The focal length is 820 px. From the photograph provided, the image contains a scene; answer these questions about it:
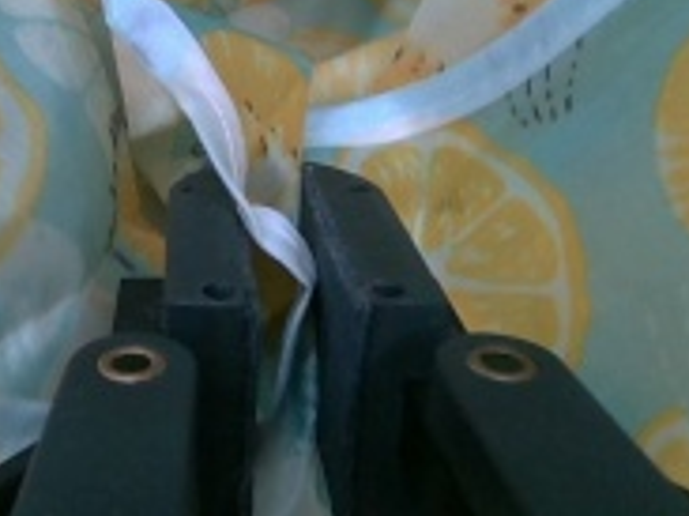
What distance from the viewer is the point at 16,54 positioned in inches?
4.14

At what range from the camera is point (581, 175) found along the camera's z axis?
0.357 ft

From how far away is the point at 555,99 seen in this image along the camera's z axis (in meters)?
0.122

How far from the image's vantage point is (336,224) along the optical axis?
0.307ft

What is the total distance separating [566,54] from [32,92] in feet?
0.256

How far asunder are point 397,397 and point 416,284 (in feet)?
0.036

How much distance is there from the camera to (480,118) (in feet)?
0.382

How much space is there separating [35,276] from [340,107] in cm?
5.1

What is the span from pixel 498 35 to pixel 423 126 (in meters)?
0.018

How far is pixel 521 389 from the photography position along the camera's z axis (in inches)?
2.85

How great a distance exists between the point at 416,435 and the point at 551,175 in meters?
0.045

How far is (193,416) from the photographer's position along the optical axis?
6.7 centimetres

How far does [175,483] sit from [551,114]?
0.270 ft

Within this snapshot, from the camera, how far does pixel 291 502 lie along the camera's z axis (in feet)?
0.305

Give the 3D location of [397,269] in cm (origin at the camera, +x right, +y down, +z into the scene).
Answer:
(0.5, 0.1, 8.6)

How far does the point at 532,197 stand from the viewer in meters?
0.114

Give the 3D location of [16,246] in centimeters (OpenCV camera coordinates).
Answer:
(-3.9, -0.1, 9.2)

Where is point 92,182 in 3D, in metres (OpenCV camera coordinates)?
(-0.034, -0.010, 0.105)
